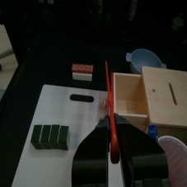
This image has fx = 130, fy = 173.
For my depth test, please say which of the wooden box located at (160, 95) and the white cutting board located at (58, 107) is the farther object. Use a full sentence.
Of the wooden box located at (160, 95) and the white cutting board located at (58, 107), the more distant from the viewpoint is the white cutting board.
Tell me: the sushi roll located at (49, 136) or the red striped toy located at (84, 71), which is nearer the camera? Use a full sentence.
The nearer to the camera, of the sushi roll located at (49, 136) and the red striped toy located at (84, 71), is the sushi roll.
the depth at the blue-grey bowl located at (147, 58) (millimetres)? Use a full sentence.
The distance from the camera to the blue-grey bowl located at (147, 58) is 506 millimetres.
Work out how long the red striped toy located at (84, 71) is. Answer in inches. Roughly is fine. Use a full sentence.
The longest measurement of the red striped toy located at (84, 71) is around 3 inches.
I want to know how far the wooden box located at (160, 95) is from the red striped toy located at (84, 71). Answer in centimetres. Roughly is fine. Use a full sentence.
distance from the wooden box located at (160, 95) to the red striped toy located at (84, 71) is roughly 26 centimetres
